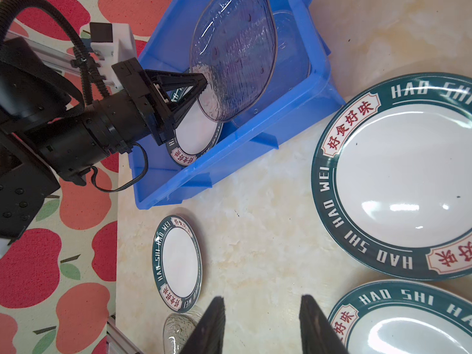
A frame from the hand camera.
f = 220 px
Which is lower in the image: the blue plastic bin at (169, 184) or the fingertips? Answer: the fingertips
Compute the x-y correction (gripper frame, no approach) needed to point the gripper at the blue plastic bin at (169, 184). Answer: left 131 mm; down 52 mm
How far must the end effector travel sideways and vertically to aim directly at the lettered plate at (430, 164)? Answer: right 161 mm; up 12 mm
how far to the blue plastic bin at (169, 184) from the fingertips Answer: 260 mm
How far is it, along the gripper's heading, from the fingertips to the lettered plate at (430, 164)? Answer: 126 mm
